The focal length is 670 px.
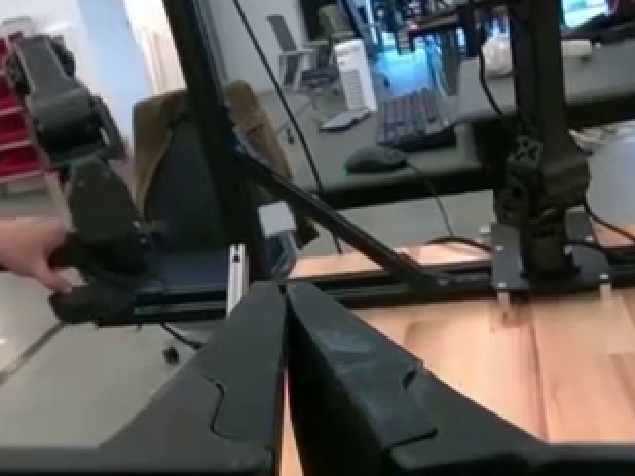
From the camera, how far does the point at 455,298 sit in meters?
0.87

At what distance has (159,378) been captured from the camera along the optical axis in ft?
8.42

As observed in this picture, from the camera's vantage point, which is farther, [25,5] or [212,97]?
[25,5]

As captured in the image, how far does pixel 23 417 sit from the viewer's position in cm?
247.1

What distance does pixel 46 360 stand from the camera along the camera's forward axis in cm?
291.4

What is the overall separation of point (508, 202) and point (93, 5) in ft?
18.24

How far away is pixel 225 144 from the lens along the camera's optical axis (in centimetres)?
83.1

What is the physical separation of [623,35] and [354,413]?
1598 mm

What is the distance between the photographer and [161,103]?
2398 mm

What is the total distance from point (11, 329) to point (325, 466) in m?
3.64

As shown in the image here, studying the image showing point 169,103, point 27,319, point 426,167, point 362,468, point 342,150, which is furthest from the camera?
point 27,319

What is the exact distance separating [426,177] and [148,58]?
5080 mm

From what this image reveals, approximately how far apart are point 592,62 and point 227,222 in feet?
2.71

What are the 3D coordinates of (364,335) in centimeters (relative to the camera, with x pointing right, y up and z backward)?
(0.6, -1.2, -8.6)

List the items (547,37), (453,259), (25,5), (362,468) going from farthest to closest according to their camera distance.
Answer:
(25,5) > (453,259) > (547,37) > (362,468)

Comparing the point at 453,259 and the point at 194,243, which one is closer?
the point at 453,259

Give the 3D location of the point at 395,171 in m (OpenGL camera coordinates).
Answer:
(0.135, 0.120, -1.214)

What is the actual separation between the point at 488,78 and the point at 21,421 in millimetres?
2084

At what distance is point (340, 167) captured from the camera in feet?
4.29

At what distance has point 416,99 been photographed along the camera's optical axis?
5.408 feet

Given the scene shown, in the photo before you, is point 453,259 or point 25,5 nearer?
point 453,259

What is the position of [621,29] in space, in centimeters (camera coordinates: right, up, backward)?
(63.6, 44.3, -147.5)

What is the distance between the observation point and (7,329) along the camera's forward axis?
3.33 meters
